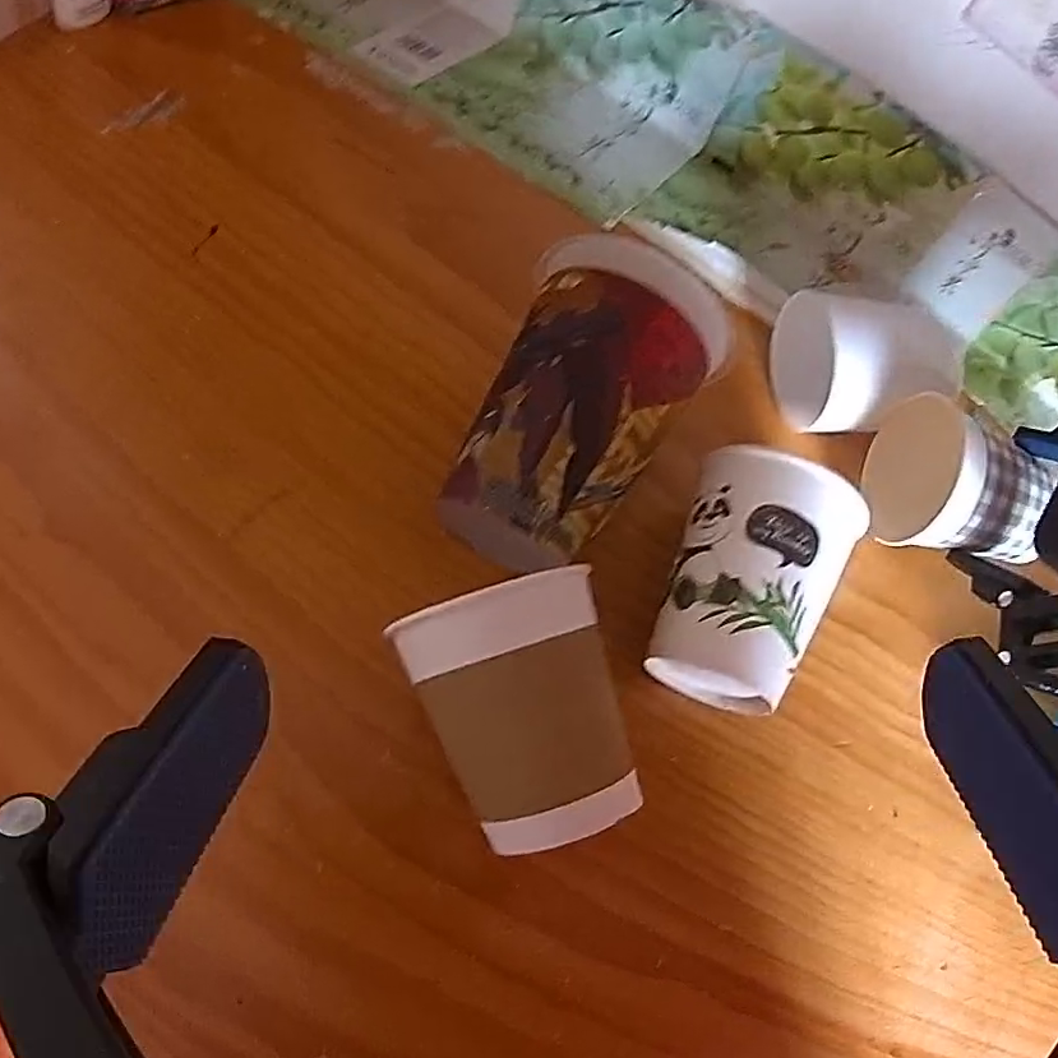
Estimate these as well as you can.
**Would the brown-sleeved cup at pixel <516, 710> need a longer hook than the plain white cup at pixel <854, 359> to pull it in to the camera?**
no

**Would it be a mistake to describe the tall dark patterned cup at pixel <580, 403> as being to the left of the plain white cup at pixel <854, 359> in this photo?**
no

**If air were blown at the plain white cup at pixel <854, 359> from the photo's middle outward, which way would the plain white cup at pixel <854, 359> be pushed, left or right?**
right

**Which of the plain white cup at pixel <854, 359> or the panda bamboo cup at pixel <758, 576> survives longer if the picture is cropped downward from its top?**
the panda bamboo cup

